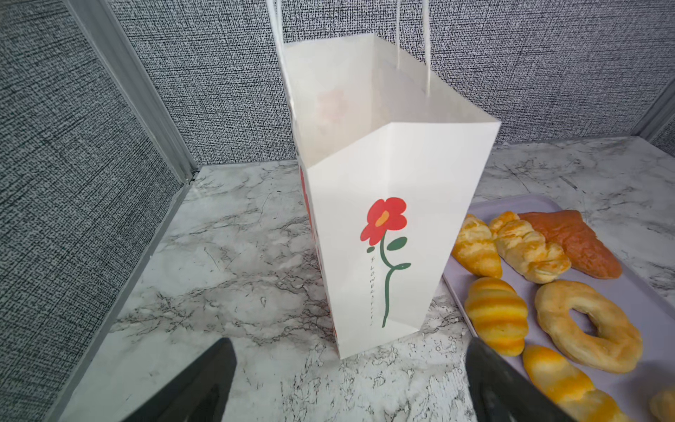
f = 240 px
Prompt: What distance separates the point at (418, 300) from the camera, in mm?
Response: 248 mm.

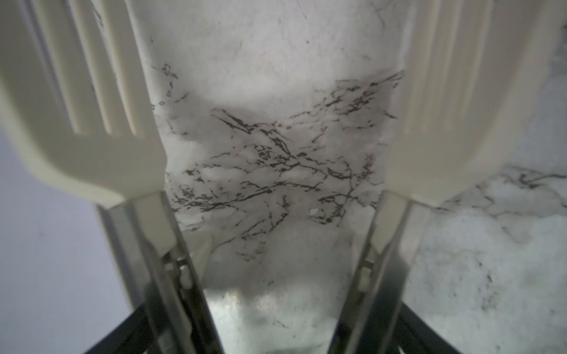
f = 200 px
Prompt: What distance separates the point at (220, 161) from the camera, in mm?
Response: 95 mm.

